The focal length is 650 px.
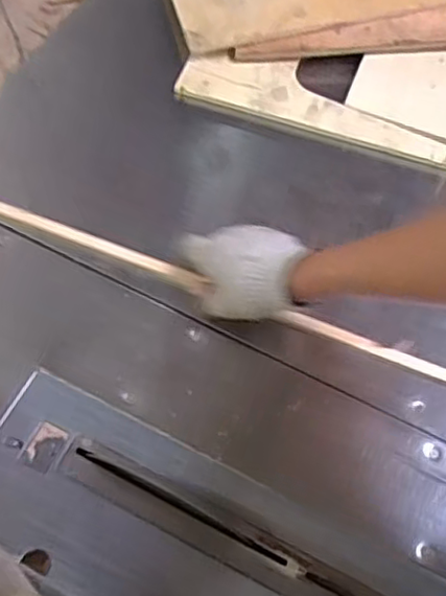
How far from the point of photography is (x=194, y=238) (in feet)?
2.10

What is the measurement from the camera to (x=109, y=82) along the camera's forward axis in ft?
2.58

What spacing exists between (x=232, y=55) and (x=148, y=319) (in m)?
0.35

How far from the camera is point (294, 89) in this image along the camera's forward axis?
0.78 metres

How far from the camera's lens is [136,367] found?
62.6 cm

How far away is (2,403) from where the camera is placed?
0.62 metres

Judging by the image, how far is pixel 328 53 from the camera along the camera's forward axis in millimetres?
780

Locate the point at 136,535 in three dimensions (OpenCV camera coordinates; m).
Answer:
(-0.074, 0.203, 0.562)

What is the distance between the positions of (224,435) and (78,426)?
0.13m

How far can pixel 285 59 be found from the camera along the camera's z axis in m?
0.79

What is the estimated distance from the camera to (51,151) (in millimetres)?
737

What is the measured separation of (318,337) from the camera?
64.0cm

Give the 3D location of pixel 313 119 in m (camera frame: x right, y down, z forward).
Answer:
(0.106, -0.206, 0.753)

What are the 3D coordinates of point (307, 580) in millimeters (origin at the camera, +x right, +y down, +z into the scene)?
(71, 237, 547)
